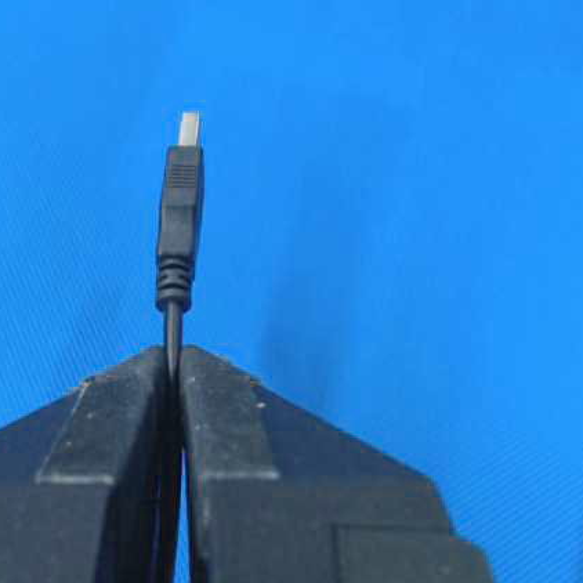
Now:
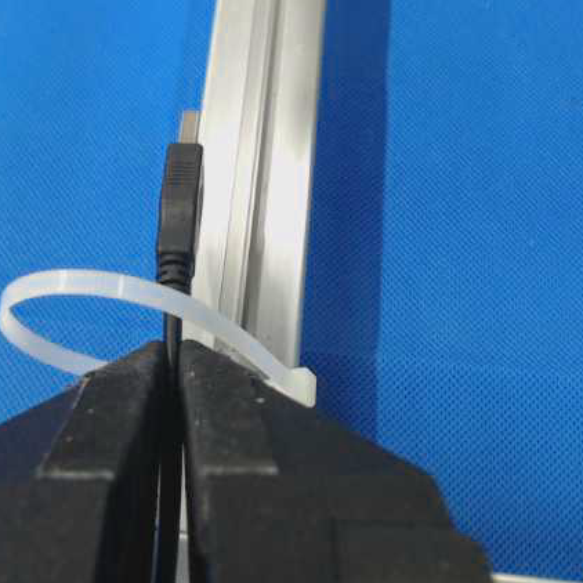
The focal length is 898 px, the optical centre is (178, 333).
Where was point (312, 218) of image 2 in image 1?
out of view
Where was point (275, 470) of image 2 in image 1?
on the gripper
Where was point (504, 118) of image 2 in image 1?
out of view
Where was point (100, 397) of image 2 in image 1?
on the gripper
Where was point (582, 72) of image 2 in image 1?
out of view
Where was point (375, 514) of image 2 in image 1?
on the gripper
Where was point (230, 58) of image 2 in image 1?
out of view
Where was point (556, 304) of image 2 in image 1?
out of view
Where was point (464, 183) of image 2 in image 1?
out of view
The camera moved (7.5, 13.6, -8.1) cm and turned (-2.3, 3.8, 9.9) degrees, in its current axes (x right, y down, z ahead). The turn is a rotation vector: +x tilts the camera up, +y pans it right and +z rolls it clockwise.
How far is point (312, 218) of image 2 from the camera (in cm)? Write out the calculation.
Same point in image 1: out of view, so can't triangulate
Depth by eye ~ 24.8 cm
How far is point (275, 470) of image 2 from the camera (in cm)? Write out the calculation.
Same point in image 1: it moves with the camera, so can't triangulate
Depth by eye ~ 8.4 cm
